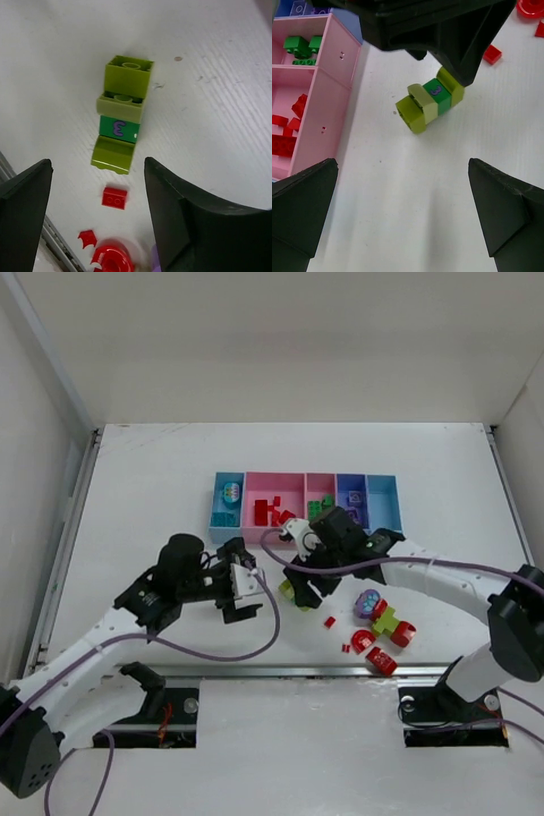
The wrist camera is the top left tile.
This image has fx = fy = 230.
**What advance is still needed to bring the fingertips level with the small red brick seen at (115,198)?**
About 2.0 centimetres.

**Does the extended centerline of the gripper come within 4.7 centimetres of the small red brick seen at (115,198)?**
No.

